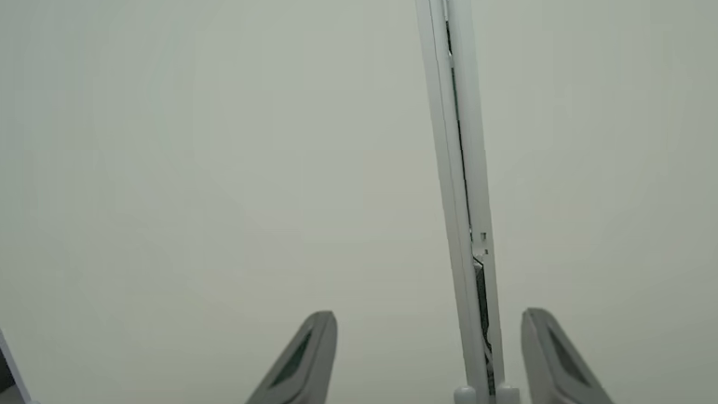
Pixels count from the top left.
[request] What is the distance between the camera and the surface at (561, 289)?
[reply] 66.6 cm
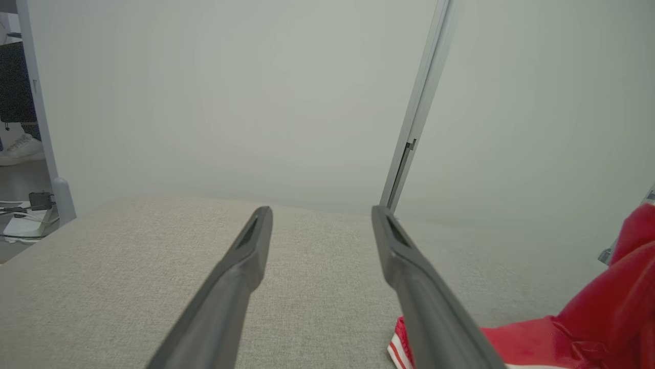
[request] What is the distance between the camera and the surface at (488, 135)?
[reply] 77.4 cm
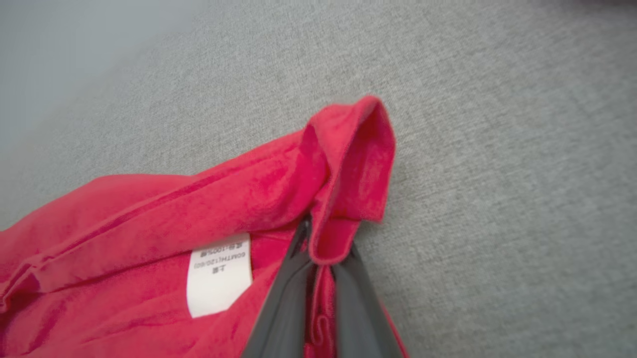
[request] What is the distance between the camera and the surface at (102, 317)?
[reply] 10.7 cm
